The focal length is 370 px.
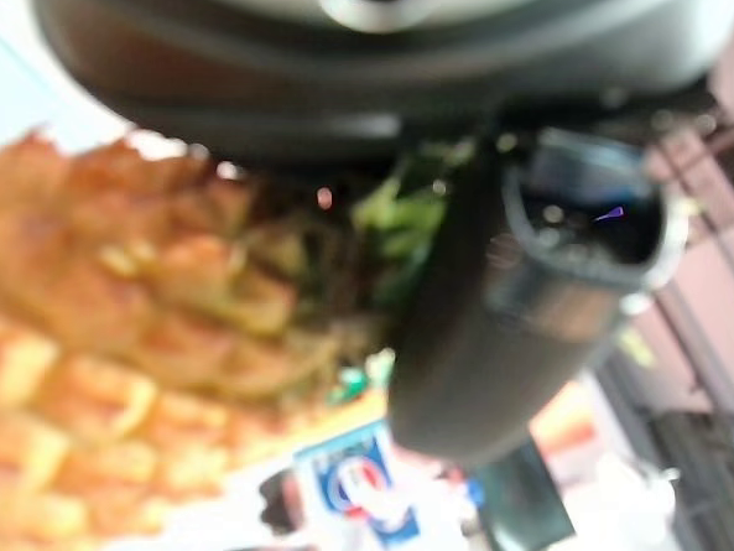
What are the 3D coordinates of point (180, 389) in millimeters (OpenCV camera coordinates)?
(-33, 20, 66)

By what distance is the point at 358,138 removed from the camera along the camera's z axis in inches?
2.54

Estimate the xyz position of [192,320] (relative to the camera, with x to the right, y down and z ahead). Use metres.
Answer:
(-0.030, 0.008, 0.065)

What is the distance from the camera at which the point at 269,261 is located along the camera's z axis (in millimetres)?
66

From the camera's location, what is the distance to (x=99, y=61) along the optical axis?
54 mm

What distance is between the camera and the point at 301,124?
6.1 centimetres

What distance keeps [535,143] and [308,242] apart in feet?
0.13

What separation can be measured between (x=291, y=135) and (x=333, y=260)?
0.02m

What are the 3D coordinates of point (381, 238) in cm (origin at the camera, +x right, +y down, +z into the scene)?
(0.3, -0.7, 7.4)

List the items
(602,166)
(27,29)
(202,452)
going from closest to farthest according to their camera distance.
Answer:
(602,166)
(202,452)
(27,29)

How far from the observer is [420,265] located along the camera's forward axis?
0.07 meters

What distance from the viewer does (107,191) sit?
7.0 cm

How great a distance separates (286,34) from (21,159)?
60 millimetres

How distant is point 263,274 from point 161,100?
0.03m

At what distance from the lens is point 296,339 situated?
0.07 meters

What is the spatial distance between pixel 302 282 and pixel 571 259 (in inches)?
1.70

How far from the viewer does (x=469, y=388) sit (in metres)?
0.06

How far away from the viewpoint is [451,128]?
0.06 metres

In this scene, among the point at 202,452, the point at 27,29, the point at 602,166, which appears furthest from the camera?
the point at 27,29

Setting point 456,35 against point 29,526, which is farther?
point 29,526

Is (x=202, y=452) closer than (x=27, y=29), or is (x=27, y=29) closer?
(x=202, y=452)

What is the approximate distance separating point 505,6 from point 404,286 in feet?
0.15

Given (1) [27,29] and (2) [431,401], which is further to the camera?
(1) [27,29]
